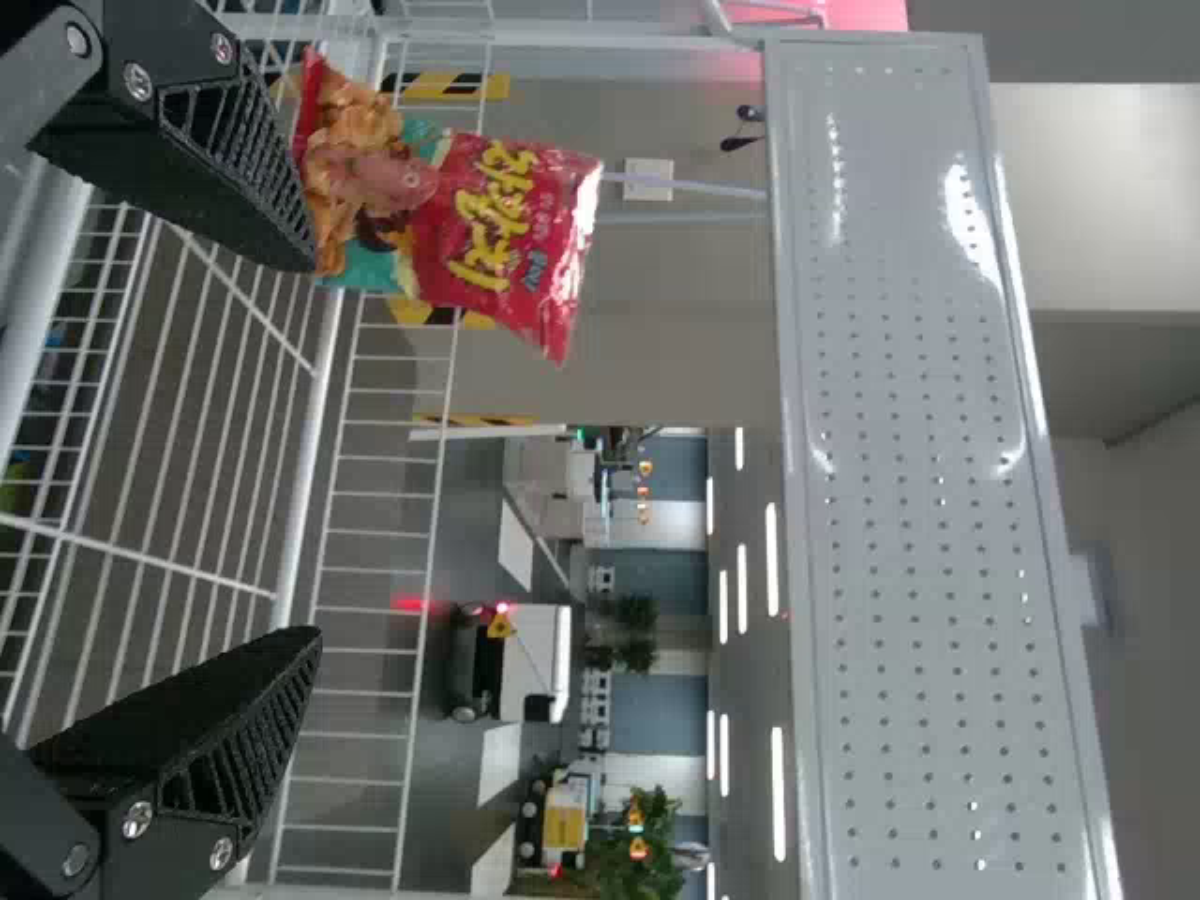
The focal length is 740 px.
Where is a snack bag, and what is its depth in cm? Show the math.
Pixel: (439, 216)
Opposite edges: (404, 296), (461, 133)
Apparent size = √((461 - 404)² + (296 - 133)²) = 173 px
Actual size ≈ 12.2 cm
Depth = focal length × actual size / apparent size = 740 × 12.2 / 173 = 52.2 cm
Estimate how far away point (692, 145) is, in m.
1.836
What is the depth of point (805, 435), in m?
0.526
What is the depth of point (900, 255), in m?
0.574
